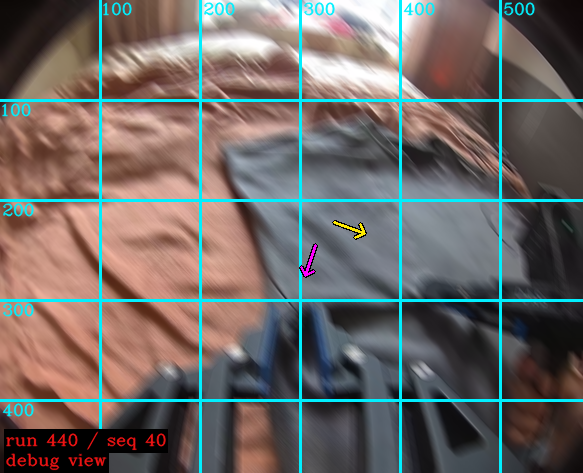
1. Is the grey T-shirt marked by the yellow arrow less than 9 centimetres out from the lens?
No
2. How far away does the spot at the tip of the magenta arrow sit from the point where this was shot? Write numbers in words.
Sixteen centimetres
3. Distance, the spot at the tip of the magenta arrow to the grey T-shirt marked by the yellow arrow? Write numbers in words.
Eight centimetres
